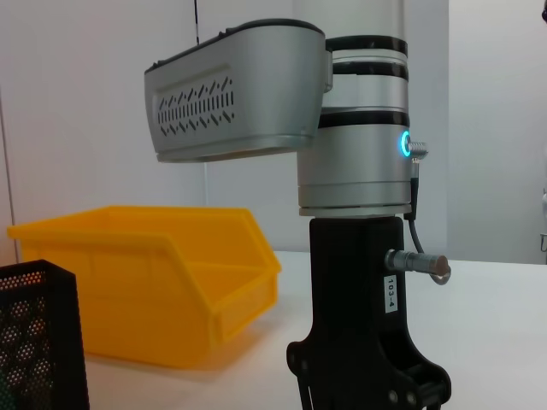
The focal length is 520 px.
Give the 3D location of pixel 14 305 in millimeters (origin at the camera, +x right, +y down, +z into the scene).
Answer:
(-153, 60, 319)

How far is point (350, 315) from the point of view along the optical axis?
233 mm

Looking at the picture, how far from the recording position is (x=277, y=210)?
33.83 inches

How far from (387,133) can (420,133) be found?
57.8 cm

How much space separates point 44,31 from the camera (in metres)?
0.578

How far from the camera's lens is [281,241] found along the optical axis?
86.1cm

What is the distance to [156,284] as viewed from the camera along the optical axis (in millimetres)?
421

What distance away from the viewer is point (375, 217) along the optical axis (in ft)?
0.750

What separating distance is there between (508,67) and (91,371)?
1.500m

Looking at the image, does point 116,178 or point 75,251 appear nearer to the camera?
point 75,251

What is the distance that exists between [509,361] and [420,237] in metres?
0.359

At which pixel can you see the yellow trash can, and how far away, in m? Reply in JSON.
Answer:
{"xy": [145, 283], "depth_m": 0.425}

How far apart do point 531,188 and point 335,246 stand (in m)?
1.524

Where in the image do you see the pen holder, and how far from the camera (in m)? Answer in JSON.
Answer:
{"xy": [38, 342], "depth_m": 0.330}

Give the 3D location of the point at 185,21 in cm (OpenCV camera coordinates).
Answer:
(-13.3, -29.9, 84.6)

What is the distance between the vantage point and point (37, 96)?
567 millimetres

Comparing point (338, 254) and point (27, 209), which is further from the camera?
point (27, 209)

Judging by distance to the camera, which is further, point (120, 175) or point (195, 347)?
point (120, 175)

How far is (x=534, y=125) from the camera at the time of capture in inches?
60.60
